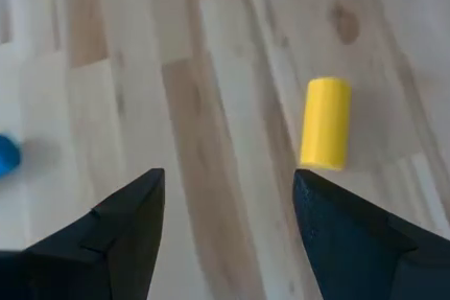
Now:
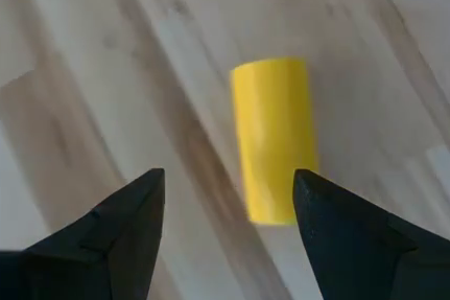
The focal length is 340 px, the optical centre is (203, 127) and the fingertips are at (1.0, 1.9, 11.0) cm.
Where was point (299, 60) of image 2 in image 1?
[347, 85]
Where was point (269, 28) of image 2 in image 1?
[334, 66]
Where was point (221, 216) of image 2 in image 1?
[280, 164]
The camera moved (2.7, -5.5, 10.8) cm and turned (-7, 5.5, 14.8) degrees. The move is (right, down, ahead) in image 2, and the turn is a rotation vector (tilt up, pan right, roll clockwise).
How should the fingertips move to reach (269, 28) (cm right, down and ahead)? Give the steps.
Match in image 1: (334, 66)
Lens distortion: small
Without the rotation = (334, 66) rotated by (7, -5.5, -14.8) degrees = (277, -3)
Shift in y = -3 − 28 = -31 px
Pixels from centre = -3 − 127 = -130 px
Depth = (focal length × move down − pixels from centre × move ahead) / shift = (340 × (-5.5) − (-130) × 10.8) / (-31) = (-1870 − (-1404)) / (-31) = -466 / (-31) = 15.0 cm
Right of the camera = (x − centre x) × depth / focal length = (269 − 203) × 15.0 / 340 = 2.9 cm
Down from the camera = (y − centre y) × depth / focal length = (28 − 127) × 15.0 / 340 = -4.4 cm
Offset = (right, down, depth) − fingertips = (2.9, -4.4, 15.0) − (1.0, 1.9, 11.0) = (1.9, -6.3, 4.0) cm
Is that point where the fingertips would close? no
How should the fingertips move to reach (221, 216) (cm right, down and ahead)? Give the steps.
Match in image 1: (280, 164)
Lens distortion: small
Without the rotation = (280, 164) rotated by (7, -5.5, -14.8) degrees = (248, 106)
Shift in y = 106 − 216 = -110 px
Pixels from centre = 106 − 127 = -21 px
Depth = (focal length × move down − pixels from centre × move ahead) / shift = (340 × (-5.5) − (-21) × 10.8) / (-110) = (-1870 − (-226.8)) / (-110) = -1643.2 / (-110) = 14.9 cm
Right of the camera = (x − centre x) × depth / focal length = (221 − 203) × 14.9 / 340 = 0.8 cm
Down from the camera = (y − centre y) × depth / focal length = (216 − 127) × 14.9 / 340 = 3.9 cm
Offset = (right, down, depth) − fingertips = (0.8, 3.9, 14.9) − (1.0, 1.9, 11.0) = (-0.2, 2.0, 3.9) cm
Is that point where the fingertips would close? no
